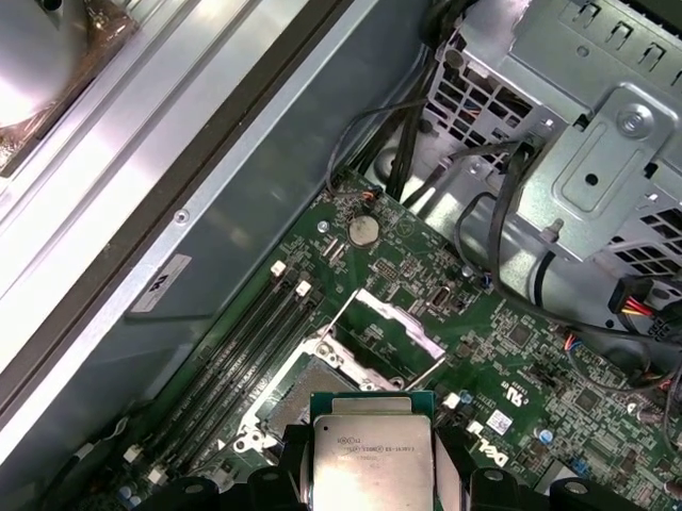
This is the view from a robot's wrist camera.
[request] Can you tell how far pixel x=34, y=78 is from the camera?
[reply] 0.302 metres
[request] Distance between pixel x=34, y=78 and pixel x=455, y=306 please
[reply] 0.339 metres
[request] Which is farther from the spot the photo was taken from, pixel x=162, y=376 or pixel x=661, y=104?
[reply] pixel x=162, y=376
[request] How far does the camera sit from pixel x=455, y=306?
[reply] 0.277 metres
[request] Is the distance from the camera to pixel x=422, y=339 smaller than the distance from the camera to pixel x=586, y=122? True or false?
[reply] false
[request] how far apart pixel x=422, y=339 and pixel x=47, y=101
[reply] 0.327 metres
[request] Pixel x=47, y=101 — depth?
[reply] 0.315 metres
[request] what's the real distance pixel x=162, y=376 to pixel x=661, y=104
[reply] 0.322 metres
